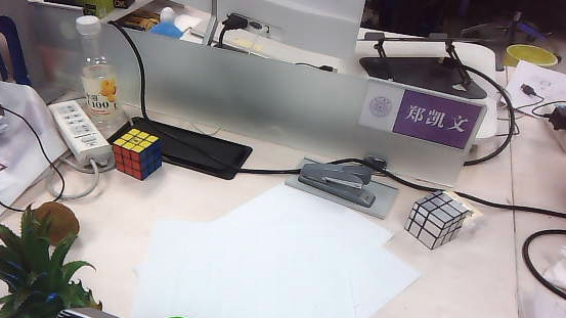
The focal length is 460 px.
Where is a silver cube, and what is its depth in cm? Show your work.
Pixel: (436, 219)
Edges: (418, 241), (453, 197)
Size in the image = sqrt((453 - 418)**2 + (241 - 197)**2) = 56 px
Physical size ~ 8.4 cm
Depth = focal length * physical size / size in the image = 460 * 8.4 / 56 = 69.0 cm
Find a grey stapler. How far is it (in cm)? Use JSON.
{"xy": [340, 182], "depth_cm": 79.6}
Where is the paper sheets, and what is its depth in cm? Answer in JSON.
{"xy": [290, 269], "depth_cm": 68.2}
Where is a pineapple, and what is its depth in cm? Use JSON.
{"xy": [34, 280], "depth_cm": 41.2}
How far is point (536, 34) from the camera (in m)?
2.927
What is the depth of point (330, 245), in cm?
72.2
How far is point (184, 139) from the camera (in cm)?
90.7
